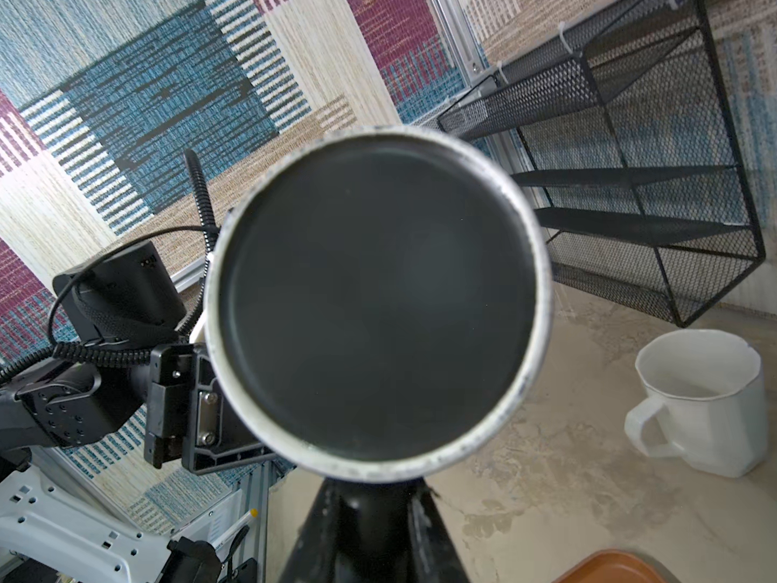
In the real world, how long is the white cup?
121 millimeters
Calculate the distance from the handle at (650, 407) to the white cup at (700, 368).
74 millimeters
